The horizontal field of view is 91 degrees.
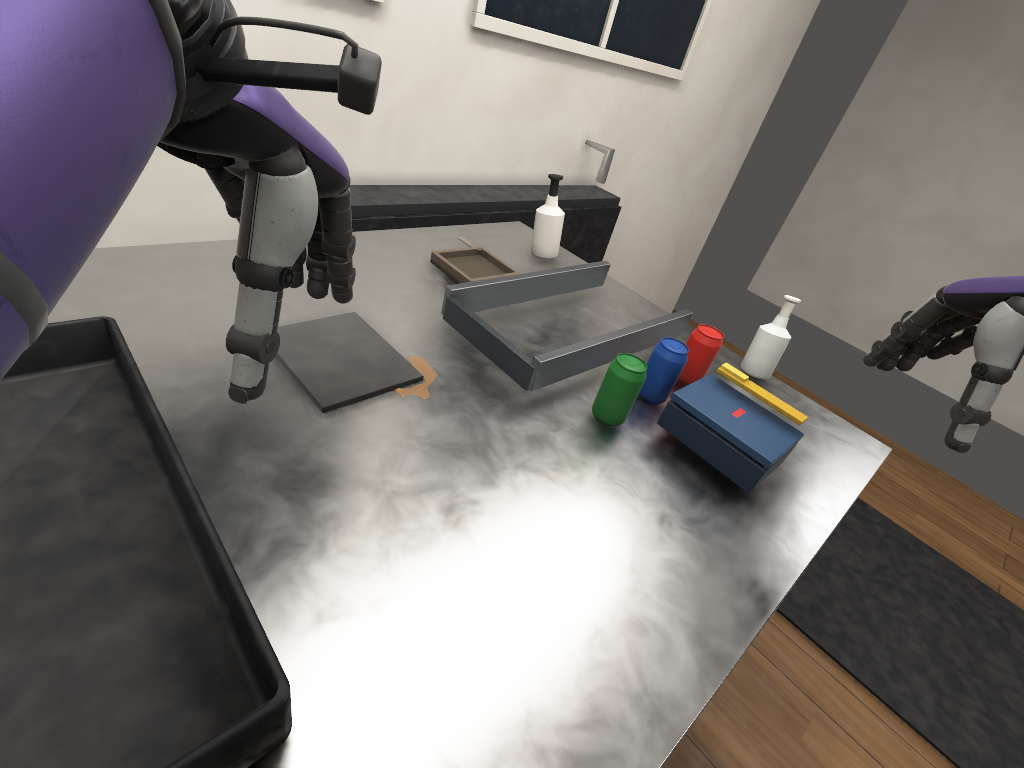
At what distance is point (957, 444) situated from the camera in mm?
669

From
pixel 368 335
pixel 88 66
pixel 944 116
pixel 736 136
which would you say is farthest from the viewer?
pixel 944 116

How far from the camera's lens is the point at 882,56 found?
314.8cm

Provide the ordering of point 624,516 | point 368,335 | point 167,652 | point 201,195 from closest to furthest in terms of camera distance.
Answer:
point 167,652
point 624,516
point 368,335
point 201,195

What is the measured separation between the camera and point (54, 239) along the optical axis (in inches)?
6.12

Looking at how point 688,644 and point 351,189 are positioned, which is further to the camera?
point 351,189

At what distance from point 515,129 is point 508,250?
50.9 centimetres

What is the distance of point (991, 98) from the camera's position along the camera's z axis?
2.856m

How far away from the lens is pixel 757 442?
0.681 m

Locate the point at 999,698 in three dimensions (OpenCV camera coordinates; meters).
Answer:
(1.493, 0.963, 1.537)

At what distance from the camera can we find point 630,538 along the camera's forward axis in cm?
60.6

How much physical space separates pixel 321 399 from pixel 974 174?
4000 millimetres

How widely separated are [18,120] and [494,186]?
154.2 cm

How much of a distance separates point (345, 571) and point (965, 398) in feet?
2.608

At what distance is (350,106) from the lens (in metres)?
0.257

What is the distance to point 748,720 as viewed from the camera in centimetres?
132.2

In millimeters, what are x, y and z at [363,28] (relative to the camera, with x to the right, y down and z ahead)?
(-324, -775, 1093)

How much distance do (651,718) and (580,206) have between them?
1.571 metres

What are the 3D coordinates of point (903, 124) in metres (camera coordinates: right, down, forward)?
(2.462, -1.632, 3.156)

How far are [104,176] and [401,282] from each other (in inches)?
32.74

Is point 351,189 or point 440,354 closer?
point 440,354

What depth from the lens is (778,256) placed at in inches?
152.56

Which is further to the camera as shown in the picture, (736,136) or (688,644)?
(736,136)
